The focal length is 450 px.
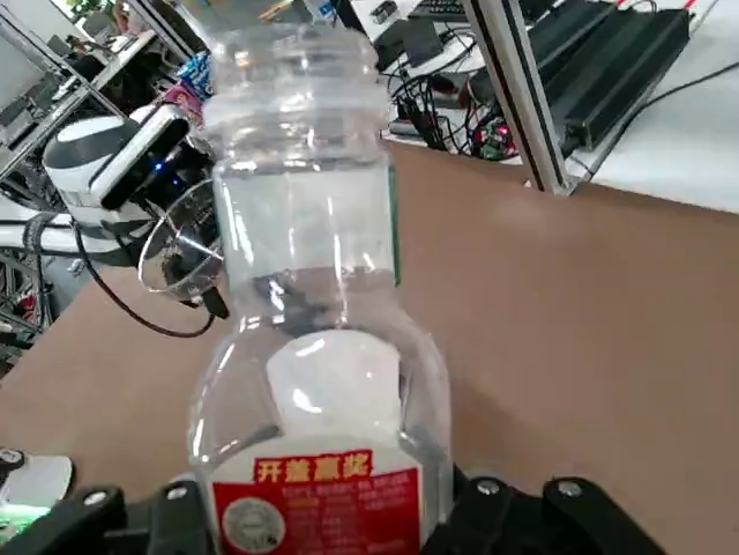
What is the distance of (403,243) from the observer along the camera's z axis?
765 millimetres

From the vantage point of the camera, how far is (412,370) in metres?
0.109

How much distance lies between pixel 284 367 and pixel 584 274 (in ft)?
1.807

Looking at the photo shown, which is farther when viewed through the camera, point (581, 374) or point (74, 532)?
point (581, 374)

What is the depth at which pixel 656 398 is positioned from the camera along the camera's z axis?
1.502 ft

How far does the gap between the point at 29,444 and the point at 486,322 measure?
1.092 m

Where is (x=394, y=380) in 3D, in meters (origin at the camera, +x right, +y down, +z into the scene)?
(0.005, 0.024, 0.105)

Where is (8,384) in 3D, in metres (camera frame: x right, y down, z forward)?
(-1.035, 0.300, 1.268)

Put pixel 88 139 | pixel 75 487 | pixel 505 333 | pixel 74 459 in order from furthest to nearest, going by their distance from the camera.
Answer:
1. pixel 74 459
2. pixel 75 487
3. pixel 505 333
4. pixel 88 139

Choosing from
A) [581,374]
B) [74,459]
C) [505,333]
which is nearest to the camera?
[581,374]

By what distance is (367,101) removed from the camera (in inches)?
4.35

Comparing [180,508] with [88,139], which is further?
[88,139]

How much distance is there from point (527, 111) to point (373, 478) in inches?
21.79

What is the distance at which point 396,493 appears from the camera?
0.099 meters

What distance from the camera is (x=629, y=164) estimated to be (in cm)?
63.0

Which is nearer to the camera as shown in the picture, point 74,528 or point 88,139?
point 74,528

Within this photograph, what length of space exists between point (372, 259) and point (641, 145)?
0.680 metres

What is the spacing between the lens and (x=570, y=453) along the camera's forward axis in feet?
1.542

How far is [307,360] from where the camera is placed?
0.345 feet

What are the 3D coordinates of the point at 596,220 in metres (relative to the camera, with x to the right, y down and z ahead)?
(0.306, -0.080, 0.603)

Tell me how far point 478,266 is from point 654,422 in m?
0.298

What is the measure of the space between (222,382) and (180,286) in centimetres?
27.6

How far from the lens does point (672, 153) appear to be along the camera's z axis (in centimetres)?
60.6
